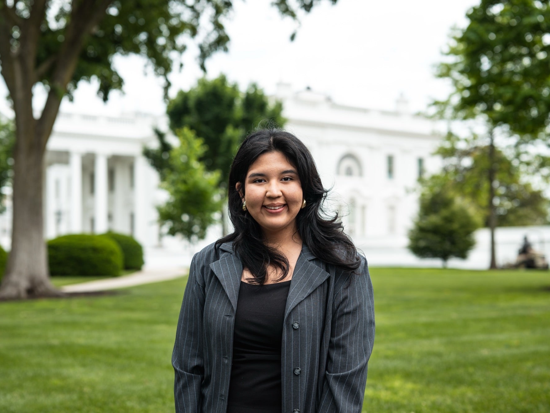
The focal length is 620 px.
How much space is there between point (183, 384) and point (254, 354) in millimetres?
326

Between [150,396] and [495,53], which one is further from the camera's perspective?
[495,53]

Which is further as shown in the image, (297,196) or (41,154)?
(41,154)

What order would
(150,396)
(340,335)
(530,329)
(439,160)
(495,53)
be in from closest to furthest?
(340,335) → (150,396) → (530,329) → (495,53) → (439,160)

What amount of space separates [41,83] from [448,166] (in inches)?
861

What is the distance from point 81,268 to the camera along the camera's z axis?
83.8 ft

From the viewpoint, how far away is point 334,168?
52954mm

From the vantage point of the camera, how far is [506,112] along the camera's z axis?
13657 mm

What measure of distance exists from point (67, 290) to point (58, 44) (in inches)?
275

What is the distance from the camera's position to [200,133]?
31961 millimetres

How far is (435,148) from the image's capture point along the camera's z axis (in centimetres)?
3462

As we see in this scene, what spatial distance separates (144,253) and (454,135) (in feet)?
59.0

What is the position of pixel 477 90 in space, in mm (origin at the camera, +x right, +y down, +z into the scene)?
(4830, -2775, 14942)

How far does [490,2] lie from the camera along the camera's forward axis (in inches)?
556

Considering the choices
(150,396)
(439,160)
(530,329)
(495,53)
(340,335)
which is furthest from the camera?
(439,160)

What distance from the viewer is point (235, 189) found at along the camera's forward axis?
2.75 metres

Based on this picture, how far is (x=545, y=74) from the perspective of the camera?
14163mm

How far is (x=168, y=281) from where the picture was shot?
74.9 ft

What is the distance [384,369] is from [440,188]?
28056mm

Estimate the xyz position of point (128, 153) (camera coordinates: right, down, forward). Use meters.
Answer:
(-11.02, -3.96, 46.51)

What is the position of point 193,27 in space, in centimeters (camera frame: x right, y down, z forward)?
(-205, -451, 1562)

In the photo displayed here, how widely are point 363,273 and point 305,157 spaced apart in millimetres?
525

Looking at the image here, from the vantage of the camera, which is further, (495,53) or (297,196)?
(495,53)
